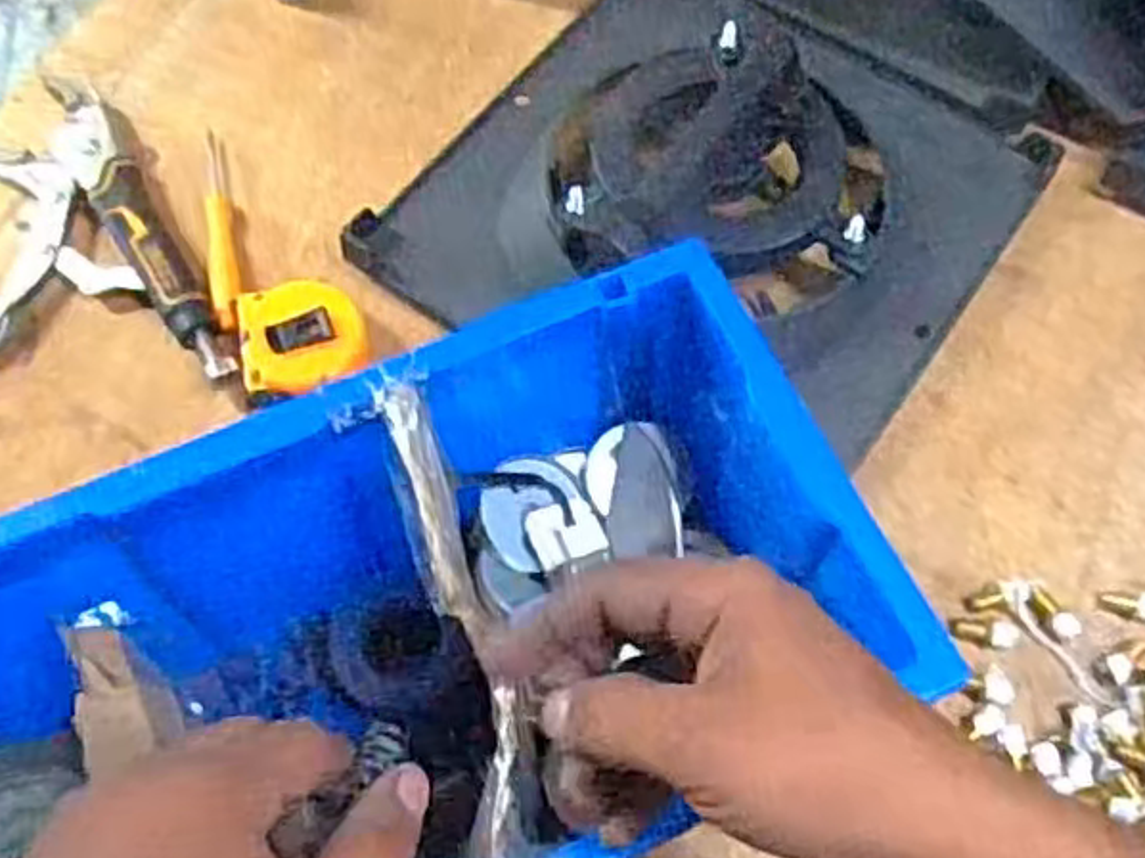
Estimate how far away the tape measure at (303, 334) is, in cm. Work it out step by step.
Opposite edges: (236, 341), (371, 341)
Physical size across the view ≈ 7.1 cm
Size in the image = 371 − 236 = 135 px
Focal length ≈ 1190 px
Depth = focal length × physical size / size in the image = 1190 × 7.1 / 135 = 62.6 cm
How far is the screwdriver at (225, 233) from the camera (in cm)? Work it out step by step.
Opposite edges: (212, 132), (231, 333)
Physical size across the view ≈ 11.3 cm
Size in the image = √((231 − 212)² + (333 − 132)²) = 202 px
Depth = focal length × physical size / size in the image = 1190 × 11.3 / 202 = 66.6 cm
